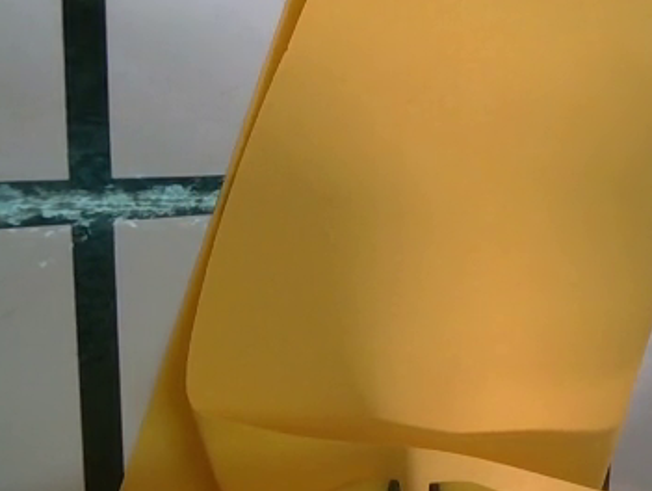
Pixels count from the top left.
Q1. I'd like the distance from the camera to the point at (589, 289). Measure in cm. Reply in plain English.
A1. Approximately 12.8 cm.

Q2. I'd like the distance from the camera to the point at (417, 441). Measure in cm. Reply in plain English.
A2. Approximately 10.2 cm.

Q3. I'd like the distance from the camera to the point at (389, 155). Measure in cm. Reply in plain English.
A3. Approximately 9.2 cm.

